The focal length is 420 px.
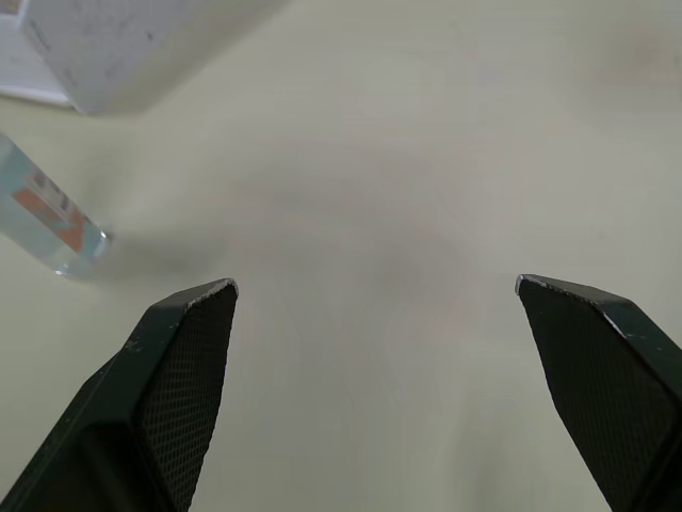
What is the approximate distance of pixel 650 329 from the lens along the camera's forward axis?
0.220ft

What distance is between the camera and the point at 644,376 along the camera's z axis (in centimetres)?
6.1

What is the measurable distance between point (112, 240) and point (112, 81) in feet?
0.50

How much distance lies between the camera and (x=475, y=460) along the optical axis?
0.333ft

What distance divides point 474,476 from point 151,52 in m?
0.37

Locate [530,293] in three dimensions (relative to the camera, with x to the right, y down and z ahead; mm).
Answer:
(43, 10, 97)

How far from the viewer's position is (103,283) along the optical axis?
0.705ft

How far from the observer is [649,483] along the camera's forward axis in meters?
0.06

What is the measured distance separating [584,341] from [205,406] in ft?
0.23

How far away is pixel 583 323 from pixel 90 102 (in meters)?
0.34

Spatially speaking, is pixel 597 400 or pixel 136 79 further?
pixel 136 79

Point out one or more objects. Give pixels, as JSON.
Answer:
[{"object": "clear bottle", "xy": [48, 218]}]

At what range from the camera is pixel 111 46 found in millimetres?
303

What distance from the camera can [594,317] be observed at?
0.07 m

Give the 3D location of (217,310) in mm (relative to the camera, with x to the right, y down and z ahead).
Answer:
(-26, 13, 88)

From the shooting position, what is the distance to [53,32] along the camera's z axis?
265 mm

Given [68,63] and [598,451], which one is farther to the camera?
[68,63]

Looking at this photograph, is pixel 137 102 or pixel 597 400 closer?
pixel 597 400
